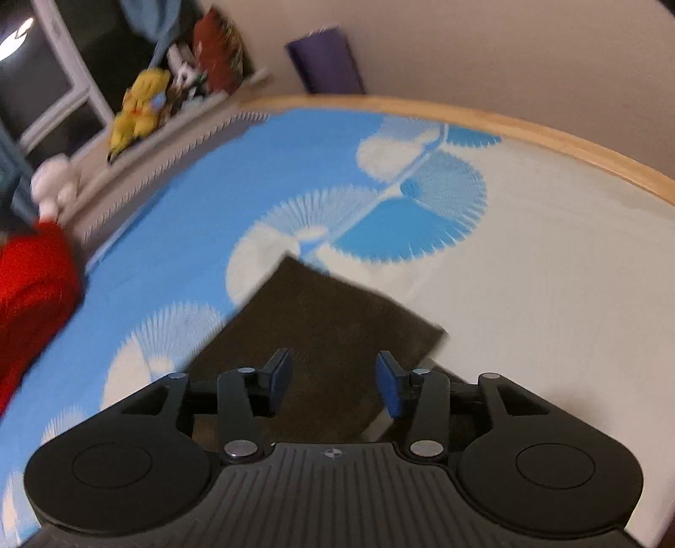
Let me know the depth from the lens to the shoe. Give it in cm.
Not in the image.
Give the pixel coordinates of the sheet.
(528, 274)
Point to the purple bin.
(324, 63)
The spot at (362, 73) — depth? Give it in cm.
99.1 centimetres.
